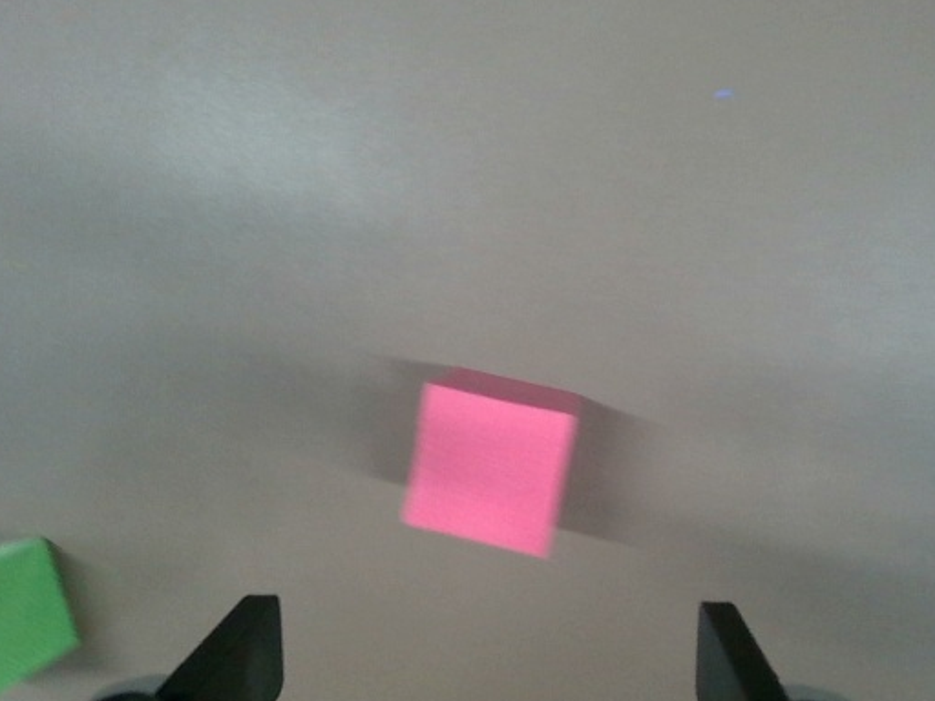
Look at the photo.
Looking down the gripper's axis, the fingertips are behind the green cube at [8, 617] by 17 cm.
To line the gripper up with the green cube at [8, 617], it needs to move 25 cm to the left.
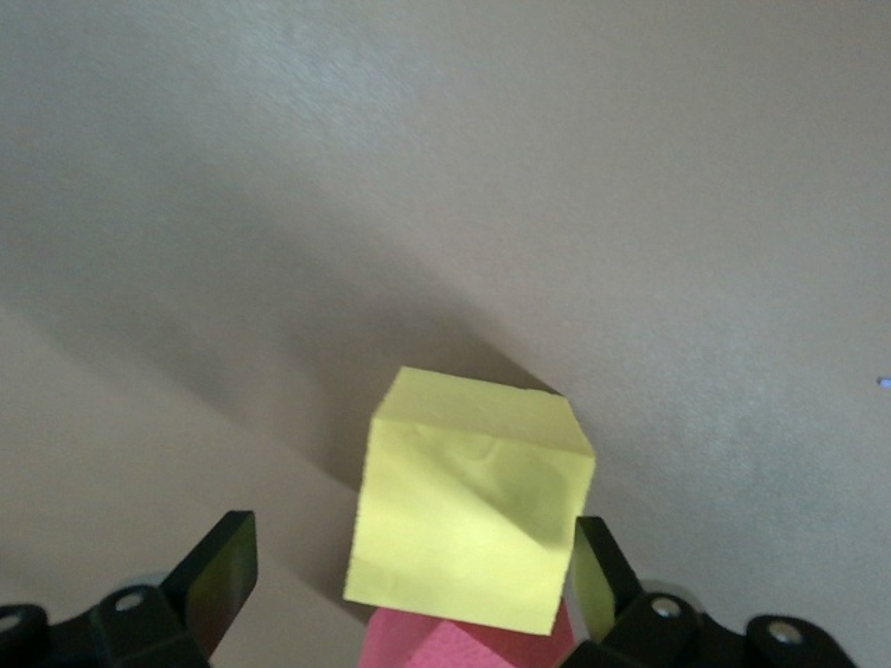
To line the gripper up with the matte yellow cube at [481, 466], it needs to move 2 cm to the right.
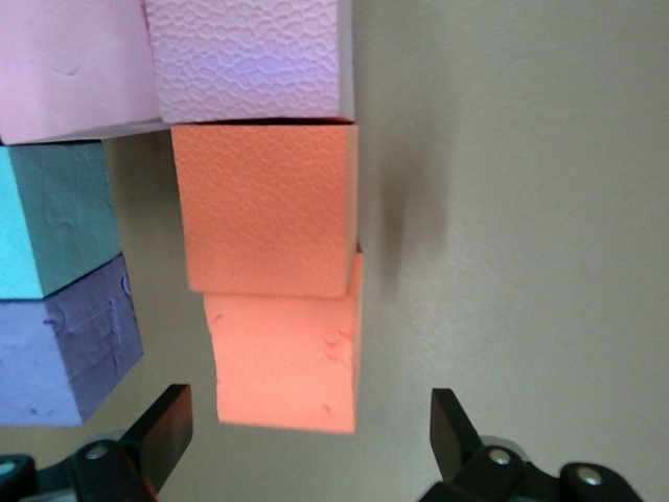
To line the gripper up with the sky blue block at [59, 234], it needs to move 11 cm to the left.
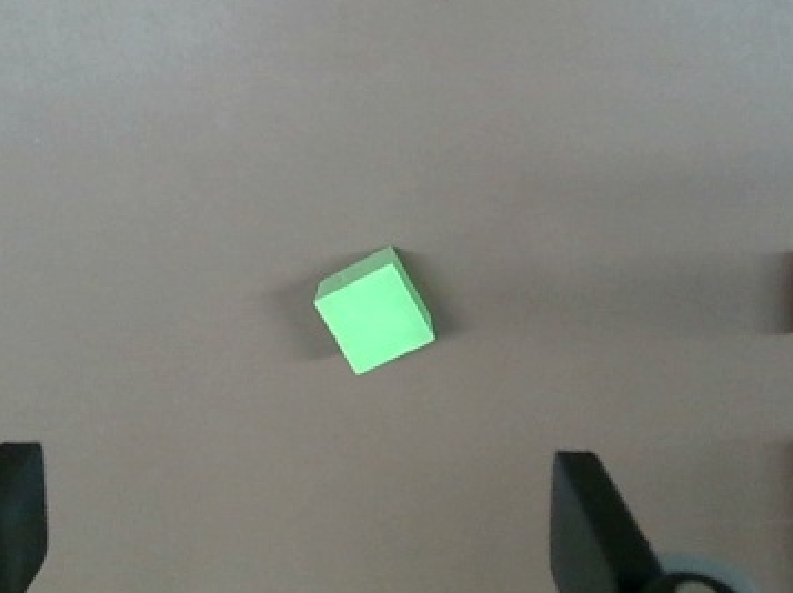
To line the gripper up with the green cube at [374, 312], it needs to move 2 cm to the right.
